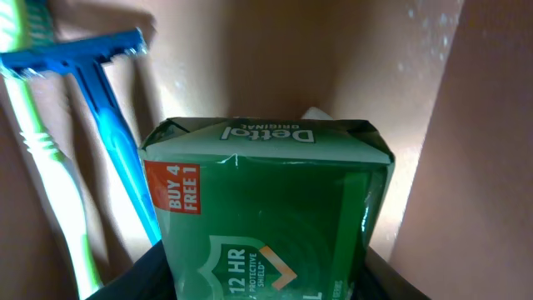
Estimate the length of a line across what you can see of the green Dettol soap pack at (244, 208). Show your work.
Actual size ≈ 5.0 cm
Endpoints: (155, 208), (381, 208)
Size in pixels = 381 - 155 = 226 px
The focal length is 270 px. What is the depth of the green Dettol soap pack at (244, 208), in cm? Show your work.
Depth = focal length * actual size / size in pixels = 270 * 5.0 / 226 = 6.0 cm
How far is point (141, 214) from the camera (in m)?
0.11
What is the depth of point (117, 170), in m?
0.10
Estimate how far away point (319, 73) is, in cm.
11.1
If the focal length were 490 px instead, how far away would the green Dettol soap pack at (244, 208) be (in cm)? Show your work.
Depth = focal length * actual size / size in pixels = 490 * 5.0 / 226 = 10.8 cm
